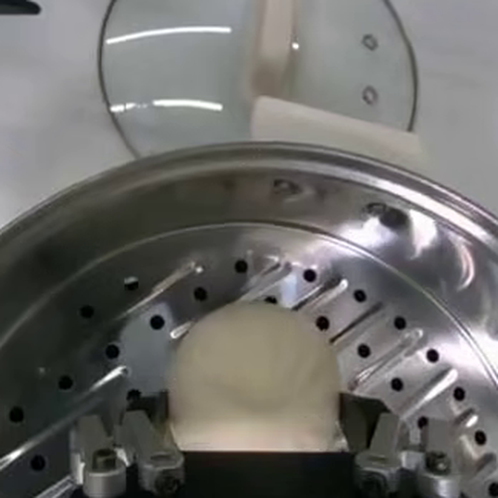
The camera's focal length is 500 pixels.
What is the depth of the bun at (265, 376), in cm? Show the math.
Physical size ~ 8.0 cm
Edges: (168, 376), (338, 376)
Size in the image = 338 - 168 = 170 px
Depth = focal length * physical size / size in the image = 500 * 8.0 / 170 = 23.5 cm
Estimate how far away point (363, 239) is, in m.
0.25
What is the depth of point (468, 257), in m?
0.21
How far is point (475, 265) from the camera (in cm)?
20.9
